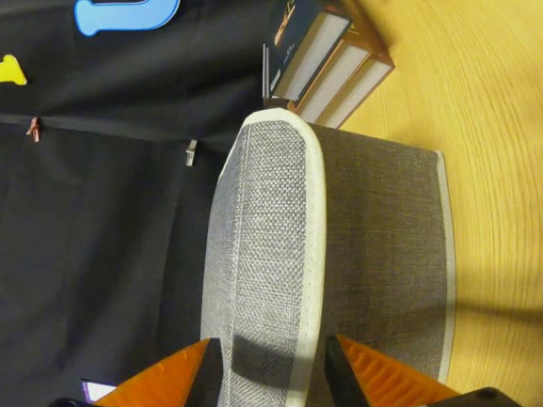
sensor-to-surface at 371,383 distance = 89 mm
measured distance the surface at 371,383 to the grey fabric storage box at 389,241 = 128 mm
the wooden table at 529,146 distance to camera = 165 mm
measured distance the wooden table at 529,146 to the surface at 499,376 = 203 mm
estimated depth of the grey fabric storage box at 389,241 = 200 mm
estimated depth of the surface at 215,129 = 1161 mm
